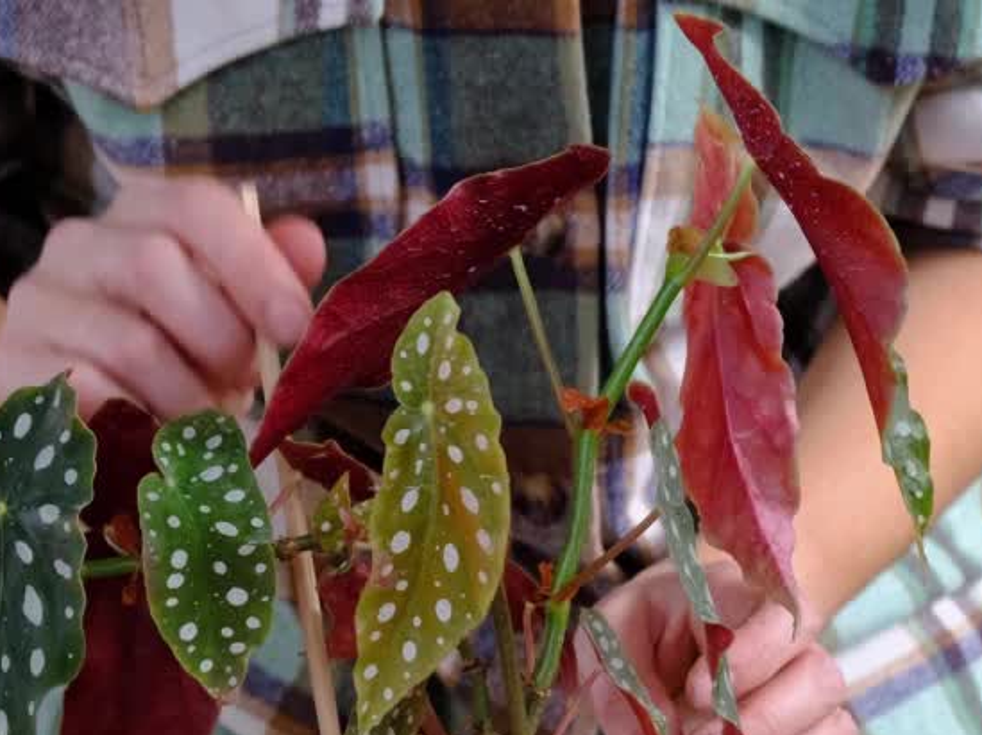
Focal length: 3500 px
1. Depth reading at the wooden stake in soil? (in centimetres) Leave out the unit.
109.0
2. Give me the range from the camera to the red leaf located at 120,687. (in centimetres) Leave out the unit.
110.0
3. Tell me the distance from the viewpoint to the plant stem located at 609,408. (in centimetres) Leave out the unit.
104.9
